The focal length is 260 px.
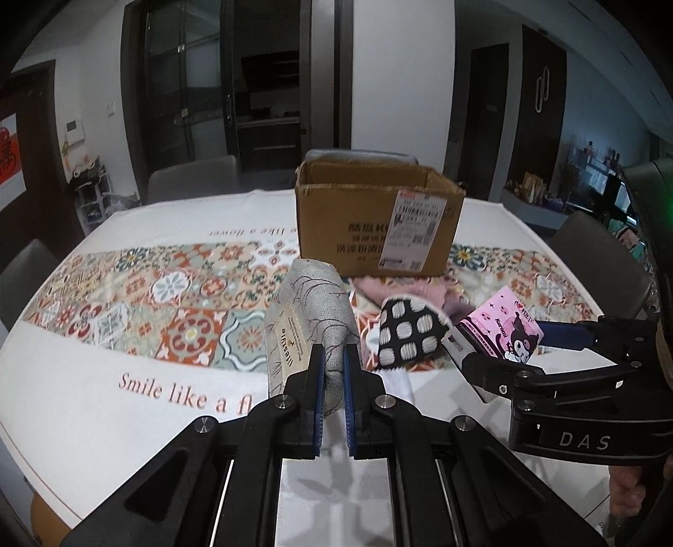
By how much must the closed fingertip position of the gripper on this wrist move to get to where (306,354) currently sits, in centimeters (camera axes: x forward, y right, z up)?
(0.2, -1.4, -0.1)

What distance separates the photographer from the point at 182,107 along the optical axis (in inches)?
46.55

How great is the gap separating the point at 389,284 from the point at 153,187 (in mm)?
856

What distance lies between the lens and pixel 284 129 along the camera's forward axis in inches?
111.88

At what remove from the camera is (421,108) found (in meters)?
1.153

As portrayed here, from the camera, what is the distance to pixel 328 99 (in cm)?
125.8

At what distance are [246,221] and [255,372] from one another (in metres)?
0.399

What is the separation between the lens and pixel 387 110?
118.1 centimetres

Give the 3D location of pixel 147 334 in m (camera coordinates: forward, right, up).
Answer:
(0.305, -0.273, -0.071)

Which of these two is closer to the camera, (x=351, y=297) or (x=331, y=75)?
(x=351, y=297)

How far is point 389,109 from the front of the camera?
1.176m

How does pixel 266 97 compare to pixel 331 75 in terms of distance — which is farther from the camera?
pixel 266 97

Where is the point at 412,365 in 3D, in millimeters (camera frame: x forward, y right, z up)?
(283, 92, -92)

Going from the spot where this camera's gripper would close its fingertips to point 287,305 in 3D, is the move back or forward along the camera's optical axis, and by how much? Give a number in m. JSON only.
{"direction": "forward", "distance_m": 0.020}

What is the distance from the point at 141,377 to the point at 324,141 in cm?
160.0

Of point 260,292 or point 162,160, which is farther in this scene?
point 162,160

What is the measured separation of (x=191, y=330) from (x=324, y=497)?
10.60 inches

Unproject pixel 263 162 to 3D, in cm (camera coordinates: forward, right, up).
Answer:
(310.6, -94.6, 165.9)

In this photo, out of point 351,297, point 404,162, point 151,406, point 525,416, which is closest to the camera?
point 525,416

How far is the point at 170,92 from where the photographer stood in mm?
1090

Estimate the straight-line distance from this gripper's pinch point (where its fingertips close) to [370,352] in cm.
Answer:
17.9

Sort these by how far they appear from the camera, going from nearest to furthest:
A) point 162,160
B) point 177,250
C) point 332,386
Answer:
point 332,386 → point 177,250 → point 162,160

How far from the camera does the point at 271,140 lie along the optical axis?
2930 millimetres

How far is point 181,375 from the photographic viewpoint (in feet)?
0.861

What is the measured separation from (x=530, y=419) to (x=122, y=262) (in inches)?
27.07

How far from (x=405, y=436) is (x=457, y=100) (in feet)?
12.962

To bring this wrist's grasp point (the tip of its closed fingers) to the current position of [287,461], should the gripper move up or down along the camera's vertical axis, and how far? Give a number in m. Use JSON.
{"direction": "down", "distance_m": 0.128}
